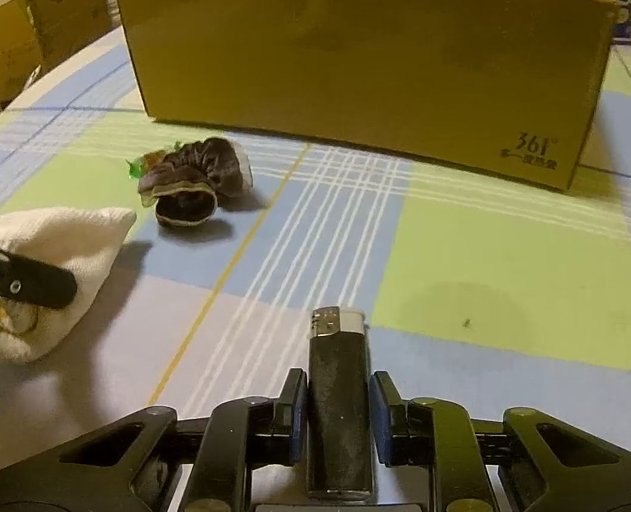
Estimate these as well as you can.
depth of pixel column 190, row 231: 0.251 m
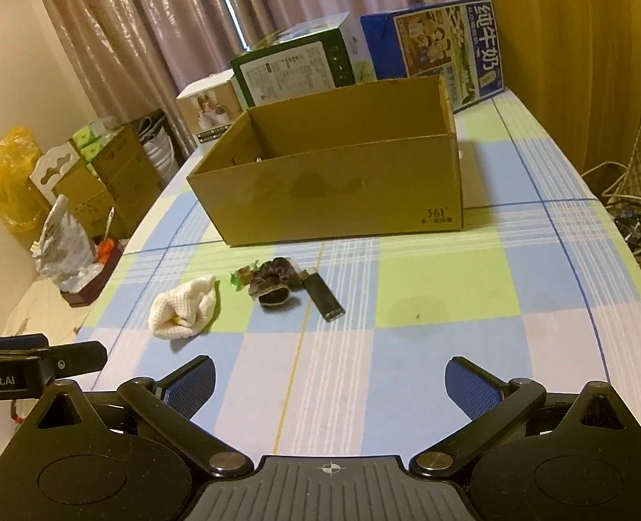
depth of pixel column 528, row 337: 0.282 m
